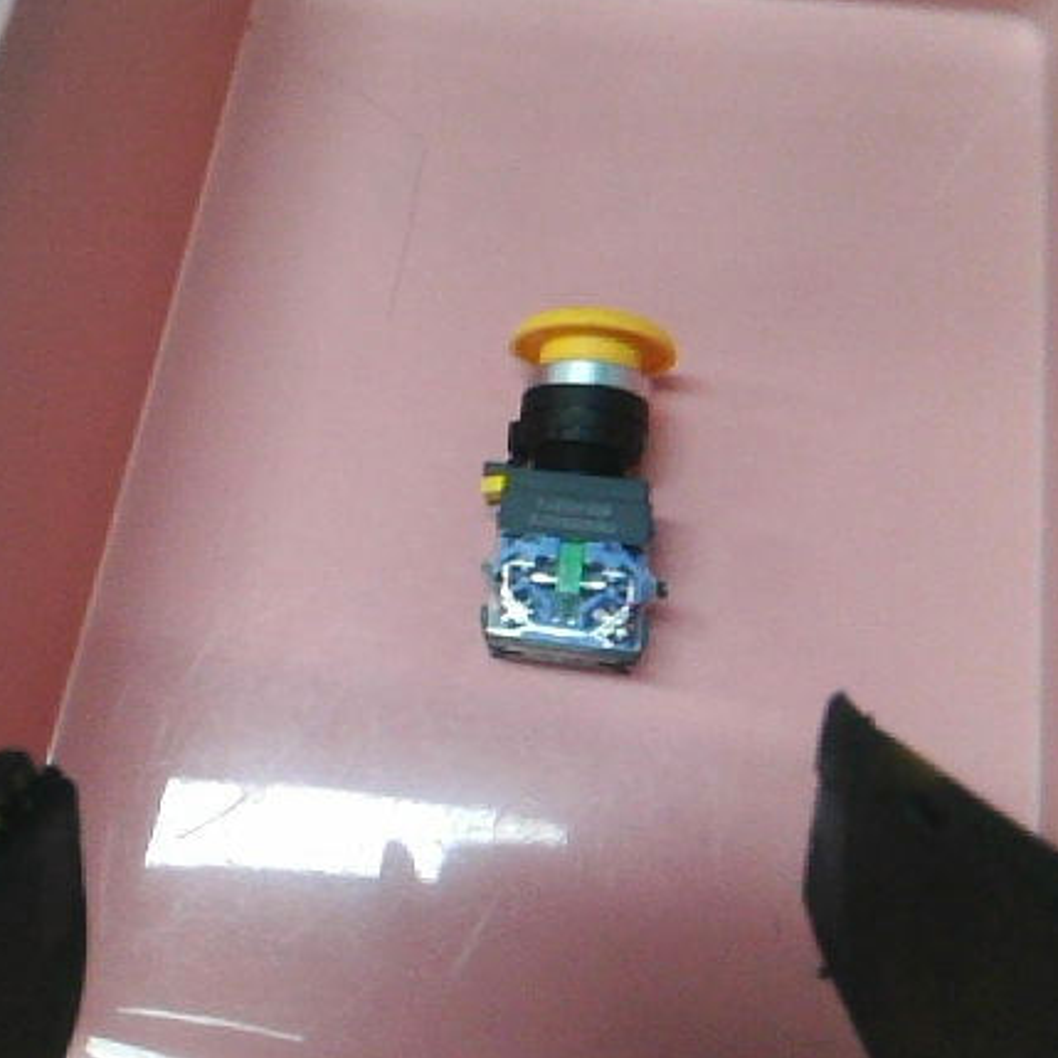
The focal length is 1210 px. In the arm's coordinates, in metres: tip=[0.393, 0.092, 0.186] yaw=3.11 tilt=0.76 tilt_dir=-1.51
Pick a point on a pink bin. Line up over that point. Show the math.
Pink bin: pixel (151, 529)
Where the gripper would land: (511, 928)
Offset right in the image ≈ -0.084 m
Offset up in the image ≈ 0.094 m
Image right, in the arm's axes = (cos(yaw), sin(yaw)) = (cos(3.11), sin(3.11)) = (-1.000, 0.032)
Image up, in the arm's axes = (-sin(yaw), cos(yaw)) = (-0.032, -1.000)
Move = offset right * image right + offset up * image up = -0.084 * (-1.000, 0.032) + 0.094 * (-0.032, -1.000) = (0.081, -0.097) m
Target = tip + move = (0.393, 0.092) + (0.081, -0.097) = (0.474, -0.005) m
Length of the move = sqrt(0.081^2 + (-0.097)^2) = 0.126 m
Lined up before moving (within 0.02 m)? 0.126 >= 0.02, so no
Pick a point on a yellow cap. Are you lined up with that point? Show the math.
Yellow cap: pixel (573, 331)
Where the gripper would land: (511, 928)
Offset right in the image ≈ 0.022 m
Offset up in the image ≈ 0.124 m
Image right, in the arm's axes = (cos(yaw), sin(yaw)) = (cos(3.11), sin(3.11)) = (-1.000, 0.032)
Image up, in the arm's axes = (-sin(yaw), cos(yaw)) = (-0.032, -1.000)
Move = offset right * image right + offset up * image up = 0.022 * (-1.000, 0.032) + 0.124 * (-0.032, -1.000) = (-0.026, -0.123) m
Target = tip + move = (0.393, 0.092) + (-0.026, -0.123) = (0.367, -0.031) m
Length of the move = sqrt((-0.026)^2 + (-0.123)^2) = 0.126 m
Lined up (within 0.02 m)? 0.126 >= 0.02, so no
